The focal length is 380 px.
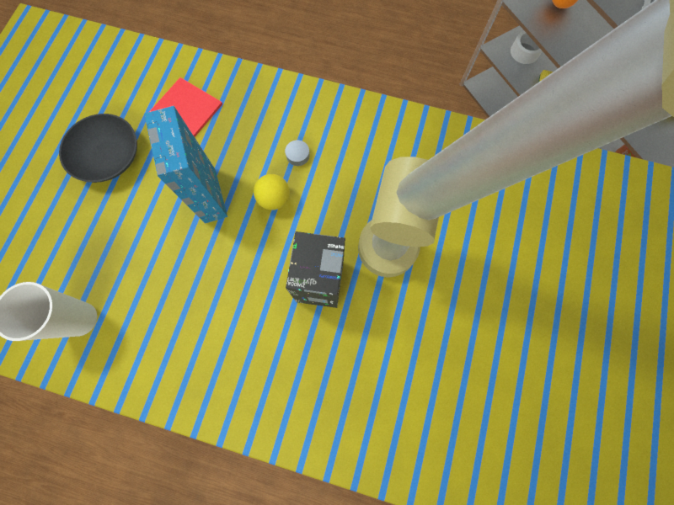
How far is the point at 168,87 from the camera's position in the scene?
69.5 centimetres

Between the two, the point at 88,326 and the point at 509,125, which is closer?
the point at 509,125

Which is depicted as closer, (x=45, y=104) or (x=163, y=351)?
(x=163, y=351)

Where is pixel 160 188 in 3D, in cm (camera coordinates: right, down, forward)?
(-29.6, -10.7, 64.4)

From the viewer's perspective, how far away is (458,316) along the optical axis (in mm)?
590

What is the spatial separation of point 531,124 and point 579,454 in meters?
0.521

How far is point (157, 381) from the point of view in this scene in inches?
22.22

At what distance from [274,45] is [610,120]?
1662mm

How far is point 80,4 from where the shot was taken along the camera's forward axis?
1.660 metres

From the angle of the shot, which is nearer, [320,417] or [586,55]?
[586,55]

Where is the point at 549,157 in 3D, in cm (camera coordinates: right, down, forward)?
(13.7, -6.1, 24.7)

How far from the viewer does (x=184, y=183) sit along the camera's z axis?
0.496m

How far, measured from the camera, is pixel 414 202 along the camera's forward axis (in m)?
0.378

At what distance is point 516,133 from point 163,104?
63.1 centimetres

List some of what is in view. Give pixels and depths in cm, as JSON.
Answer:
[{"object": "tile", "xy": [189, 104], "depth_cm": 67.9}, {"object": "cap", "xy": [297, 152], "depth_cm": 64.4}, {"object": "ball", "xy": [271, 192], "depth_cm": 58.5}, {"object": "box", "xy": [184, 164], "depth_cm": 46.4}]

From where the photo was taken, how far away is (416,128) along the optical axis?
0.675 metres

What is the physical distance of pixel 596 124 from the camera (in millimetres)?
211

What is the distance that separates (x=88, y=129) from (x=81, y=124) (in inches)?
0.50
